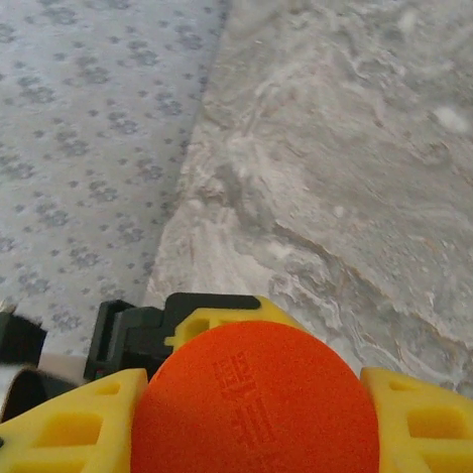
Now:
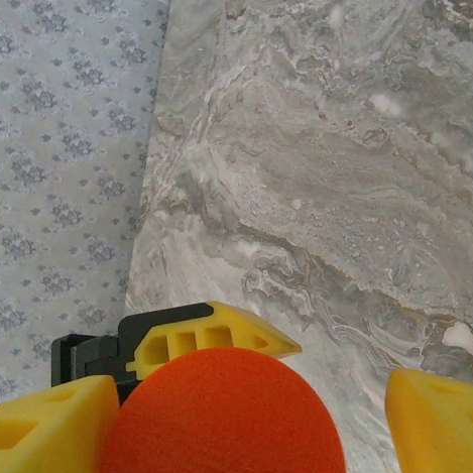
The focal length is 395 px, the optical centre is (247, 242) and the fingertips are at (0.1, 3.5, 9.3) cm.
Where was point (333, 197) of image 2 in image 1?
[379, 209]
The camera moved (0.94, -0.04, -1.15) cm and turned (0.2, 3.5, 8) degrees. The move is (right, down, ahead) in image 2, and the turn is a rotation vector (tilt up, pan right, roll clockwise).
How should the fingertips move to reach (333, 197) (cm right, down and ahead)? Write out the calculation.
Same point in image 1: (379, 209)
Lens distortion: small
Corrected for the turn = (379, 209) rotated by (-0.2, -3.5, -8) degrees = (347, 195)
Shift in x = 347 - 333 = 14 px
Pixels from centre = 347 - 247 = 100 px
Depth = (focal length · move right - pixels from centre · move ahead) / shift = (395 · 0.94 - 100 · (-1.15)) / 14 = (371.3 - (-115)) / 14 = 486.3 / 14 = 34.7 cm
Right of the camera = (x - centre x) · depth / focal length = (333 - 247) · 34.7 / 395 = 7.6 cm
Down from the camera = (y - centre y) · depth / focal length = (197 - 242) · 34.7 / 395 = -4.0 cm
From the fingertips = (right, down, depth) - fingertips = (7.6, -4.0, 34.7) - (0.1, 3.5, 9.3) = (7.5, -7.5, 25.4) cm
Between the fingers? no
